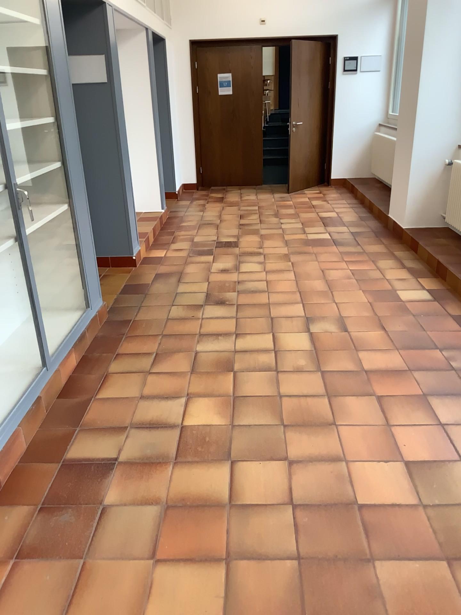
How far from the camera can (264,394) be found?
8.91ft

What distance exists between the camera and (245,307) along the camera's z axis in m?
3.81

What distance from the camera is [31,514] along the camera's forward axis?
198 centimetres

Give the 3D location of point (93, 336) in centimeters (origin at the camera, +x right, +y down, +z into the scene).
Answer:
(-91, 24, 341)

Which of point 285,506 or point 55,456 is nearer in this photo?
point 285,506

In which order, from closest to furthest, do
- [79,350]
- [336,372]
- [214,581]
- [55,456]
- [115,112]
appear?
[214,581], [55,456], [336,372], [79,350], [115,112]

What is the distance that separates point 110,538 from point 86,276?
201 cm

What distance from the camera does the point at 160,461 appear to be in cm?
224

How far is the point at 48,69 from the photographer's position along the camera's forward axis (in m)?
2.92

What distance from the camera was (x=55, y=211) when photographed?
3.16 meters

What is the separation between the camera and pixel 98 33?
14.0 ft

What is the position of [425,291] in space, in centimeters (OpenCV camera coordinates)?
(153, -8, 400)

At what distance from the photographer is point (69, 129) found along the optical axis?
3123mm

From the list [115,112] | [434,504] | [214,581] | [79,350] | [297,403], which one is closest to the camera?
[214,581]

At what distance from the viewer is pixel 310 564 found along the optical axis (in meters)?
1.72

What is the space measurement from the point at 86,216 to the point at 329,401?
77.6 inches

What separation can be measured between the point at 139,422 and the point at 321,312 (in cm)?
170

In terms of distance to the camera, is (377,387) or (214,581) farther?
(377,387)

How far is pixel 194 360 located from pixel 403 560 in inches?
65.1

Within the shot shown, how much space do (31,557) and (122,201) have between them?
3.36 m

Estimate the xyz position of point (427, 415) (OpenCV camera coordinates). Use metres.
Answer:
(0.96, 0.56, 2.48)

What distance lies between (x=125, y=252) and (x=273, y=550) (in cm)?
345

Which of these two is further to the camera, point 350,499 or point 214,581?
point 350,499
